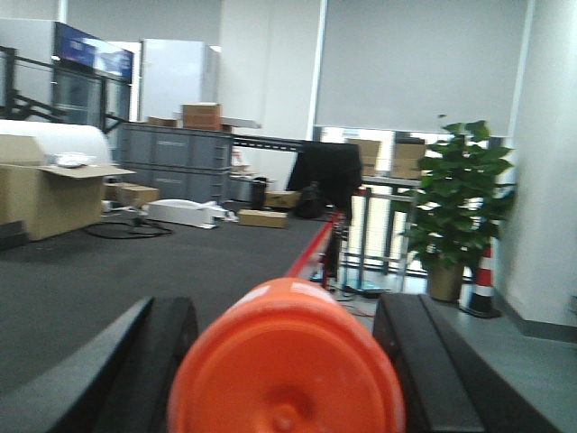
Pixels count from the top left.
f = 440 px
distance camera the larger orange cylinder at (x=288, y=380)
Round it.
0.1 m

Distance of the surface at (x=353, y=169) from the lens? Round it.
2.6 m

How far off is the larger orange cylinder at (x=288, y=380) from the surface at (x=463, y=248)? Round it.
3.4 m

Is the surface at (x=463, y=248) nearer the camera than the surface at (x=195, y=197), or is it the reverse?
the surface at (x=195, y=197)

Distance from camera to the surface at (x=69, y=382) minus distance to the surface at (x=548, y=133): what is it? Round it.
-2.8 m

